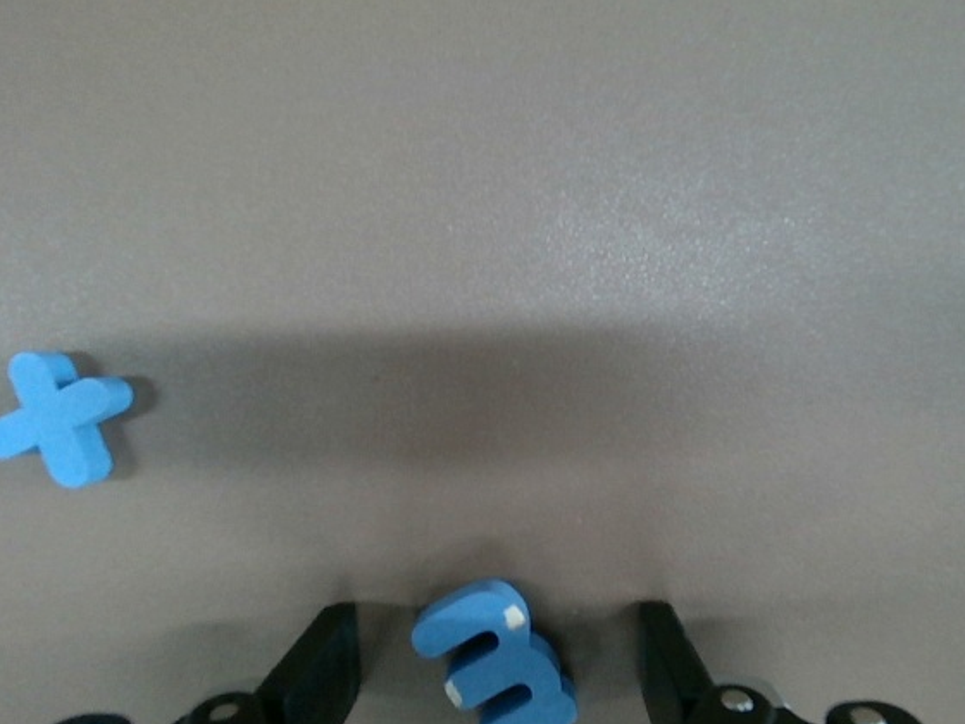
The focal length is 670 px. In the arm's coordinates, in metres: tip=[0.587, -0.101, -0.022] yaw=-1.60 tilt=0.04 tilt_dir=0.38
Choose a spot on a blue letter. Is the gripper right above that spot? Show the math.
Blue letter: at (498, 667)
Where the gripper would land: (497, 628)
Error right in the image: about 0.002 m
Error up in the image: about 0.001 m
Image right, in the arm's axes = (cos(yaw), sin(yaw)) = (cos(-1.60), sin(-1.60)) = (-0.029, -1.000)
Image up, in the arm's axes = (-sin(yaw), cos(yaw)) = (1.000, -0.029)
Move = error right * image right + error up * image up = 0.002 * (-0.029, -1.000) + 0.001 * (1.000, -0.029) = (0.001, -0.002) m
Target = tip + move = (0.587, -0.101) + (0.001, -0.002) = (0.588, -0.103) m
Distance to move = sqrt(0.001^2 + (-0.002)^2) = 0.002 m
Lined up (within 0.02 m)? 0.002 < 0.02, so yes
